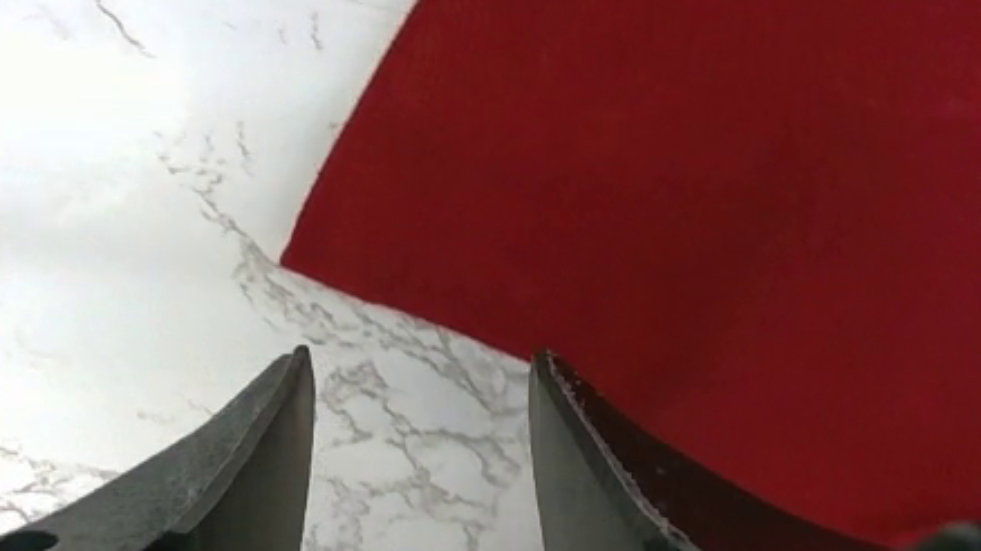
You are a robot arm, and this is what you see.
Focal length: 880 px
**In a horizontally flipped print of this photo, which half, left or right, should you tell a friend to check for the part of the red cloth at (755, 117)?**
left

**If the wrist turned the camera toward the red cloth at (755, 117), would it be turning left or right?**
right

